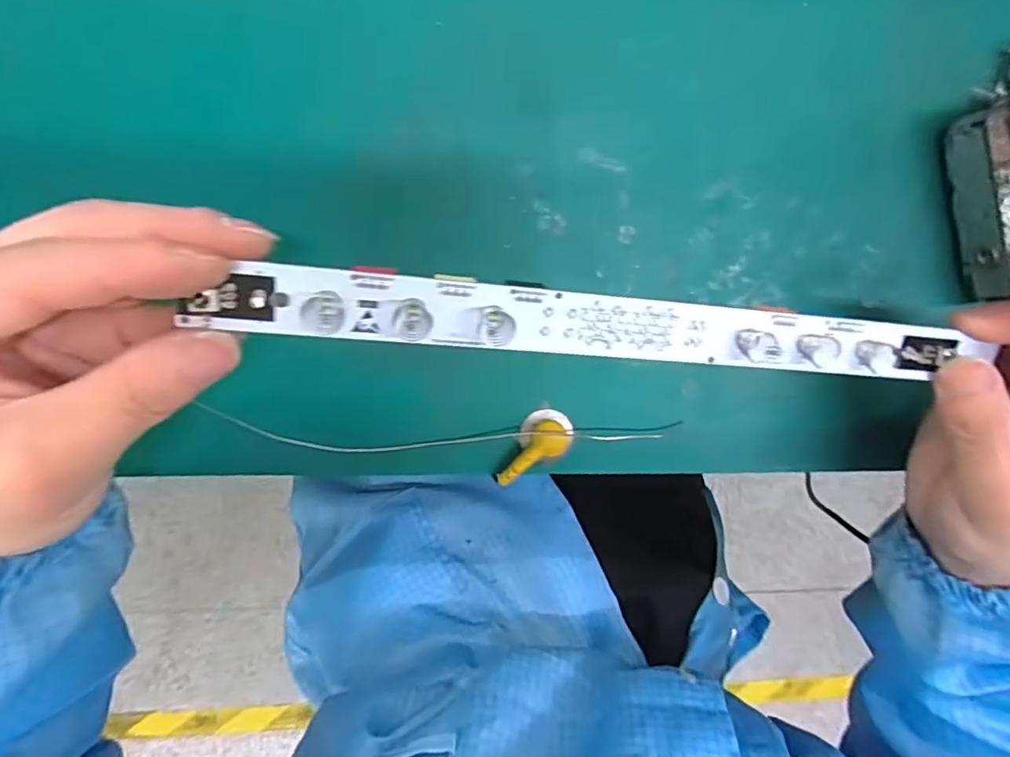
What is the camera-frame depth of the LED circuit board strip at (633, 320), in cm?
19.5
